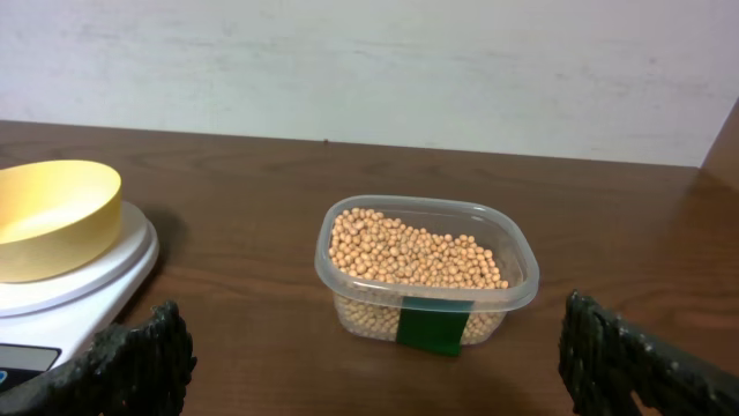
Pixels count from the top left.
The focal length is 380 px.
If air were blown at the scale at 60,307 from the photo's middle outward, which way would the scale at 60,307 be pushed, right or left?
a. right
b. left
b

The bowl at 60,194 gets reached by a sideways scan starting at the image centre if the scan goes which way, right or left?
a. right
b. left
b

